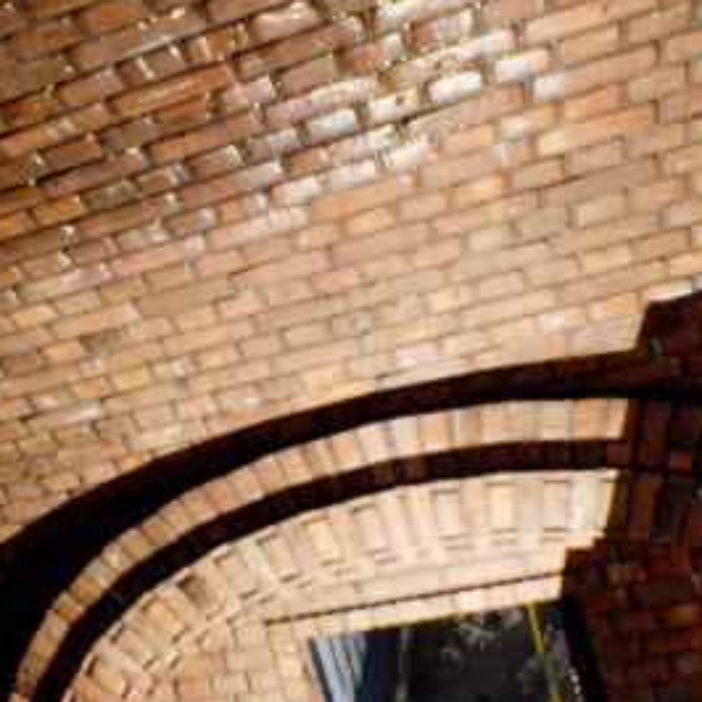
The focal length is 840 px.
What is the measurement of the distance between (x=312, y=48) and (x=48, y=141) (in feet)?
2.24

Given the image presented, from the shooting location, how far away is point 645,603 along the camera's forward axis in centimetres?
331

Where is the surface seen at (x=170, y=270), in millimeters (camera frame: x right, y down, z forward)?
(-551, -245, 2476)

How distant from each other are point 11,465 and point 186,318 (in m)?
1.00

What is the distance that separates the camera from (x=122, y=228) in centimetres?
231

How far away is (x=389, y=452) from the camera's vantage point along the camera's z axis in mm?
2843

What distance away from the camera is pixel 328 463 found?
113 inches

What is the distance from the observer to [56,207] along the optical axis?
2.21 metres

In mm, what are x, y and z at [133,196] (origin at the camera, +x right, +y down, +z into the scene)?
(-596, -421, 2217)

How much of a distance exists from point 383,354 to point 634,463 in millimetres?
845

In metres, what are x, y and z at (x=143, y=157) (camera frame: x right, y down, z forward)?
(-0.54, -0.50, 2.09)

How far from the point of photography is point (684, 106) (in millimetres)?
2210

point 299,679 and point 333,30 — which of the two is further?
point 299,679

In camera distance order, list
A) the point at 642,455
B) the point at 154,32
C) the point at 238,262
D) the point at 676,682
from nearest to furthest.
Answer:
the point at 154,32
the point at 238,262
the point at 642,455
the point at 676,682

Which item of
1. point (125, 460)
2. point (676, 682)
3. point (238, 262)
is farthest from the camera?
point (676, 682)

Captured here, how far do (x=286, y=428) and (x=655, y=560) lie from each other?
4.80 feet

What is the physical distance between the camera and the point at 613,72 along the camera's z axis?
2090 mm

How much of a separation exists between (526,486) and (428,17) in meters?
1.52

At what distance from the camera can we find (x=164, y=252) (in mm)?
2414

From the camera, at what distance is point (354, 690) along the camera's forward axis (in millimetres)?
5554

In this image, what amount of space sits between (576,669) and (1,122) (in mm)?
2374

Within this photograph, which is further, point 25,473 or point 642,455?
point 25,473

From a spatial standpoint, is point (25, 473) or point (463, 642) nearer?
point (25, 473)
